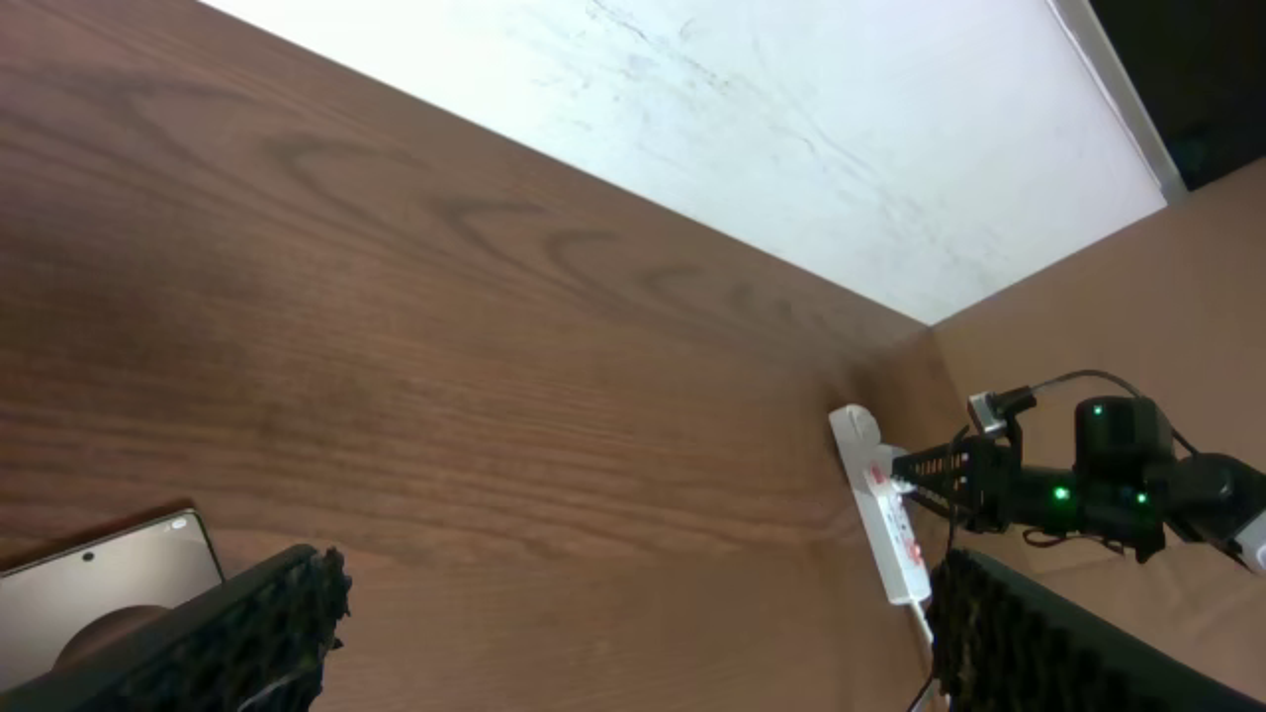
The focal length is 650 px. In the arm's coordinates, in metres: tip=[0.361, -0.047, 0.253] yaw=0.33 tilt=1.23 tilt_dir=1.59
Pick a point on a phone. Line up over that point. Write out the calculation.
Phone: at (82, 596)
Spot straight below the gripper: below the picture
Gap right in the picture ≈ -0.060 m
Gap up in the picture ≈ 0.041 m
Picture right, in the arm's axes = (cos(yaw), sin(yaw)) = (cos(0.33), sin(0.33)) = (0.946, 0.324)
Picture up, in the arm's axes = (-sin(yaw), cos(yaw)) = (-0.324, 0.946)
Move = gap right × picture right + gap up × picture up = -0.060 × (0.946, 0.324) + 0.041 × (-0.324, 0.946) = (-0.070, 0.019) m
New position = tip + move = (0.361, -0.047) + (-0.070, 0.019) = (0.291, -0.028) m
Distance to move = √((-0.070)² + 0.019²) = 0.073 m
Already lined up (within 0.02 m)? 0.073 ≥ 0.02, so no
